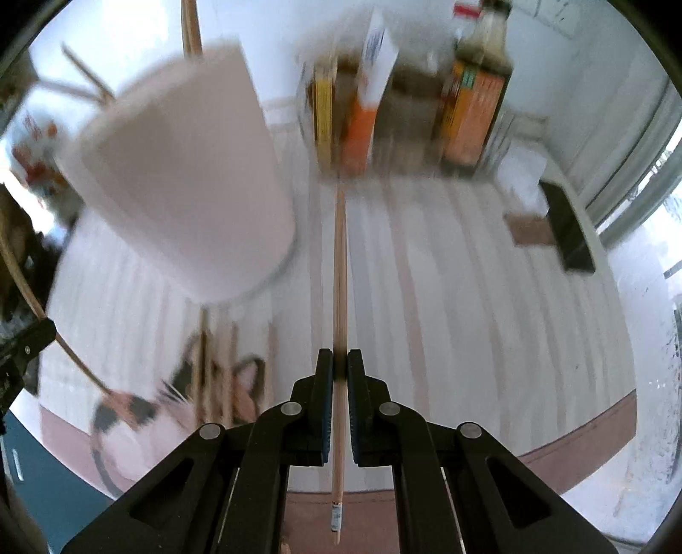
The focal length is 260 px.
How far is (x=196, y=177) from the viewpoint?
0.398 feet

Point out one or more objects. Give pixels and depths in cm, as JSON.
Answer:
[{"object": "holder cup", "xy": [182, 183], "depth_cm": 11.8}]

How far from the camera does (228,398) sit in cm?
21.2

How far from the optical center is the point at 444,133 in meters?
0.250

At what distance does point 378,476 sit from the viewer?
0.186 metres

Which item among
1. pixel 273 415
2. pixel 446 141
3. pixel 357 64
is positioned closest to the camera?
pixel 273 415

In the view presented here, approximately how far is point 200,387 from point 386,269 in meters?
0.214

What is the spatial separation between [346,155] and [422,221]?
114 mm

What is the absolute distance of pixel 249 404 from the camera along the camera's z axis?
0.691 ft

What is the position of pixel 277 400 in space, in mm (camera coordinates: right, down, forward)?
(-55, 97, 213)

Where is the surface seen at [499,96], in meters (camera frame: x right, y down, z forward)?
(0.163, -0.198, 0.179)

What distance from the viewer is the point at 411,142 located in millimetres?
263

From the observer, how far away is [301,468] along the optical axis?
7.46 inches

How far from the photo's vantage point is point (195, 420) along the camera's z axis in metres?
0.203

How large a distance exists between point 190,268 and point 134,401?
182 millimetres

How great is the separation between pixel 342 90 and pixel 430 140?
117 mm

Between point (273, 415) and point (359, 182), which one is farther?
point (359, 182)

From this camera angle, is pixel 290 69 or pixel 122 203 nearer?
pixel 122 203
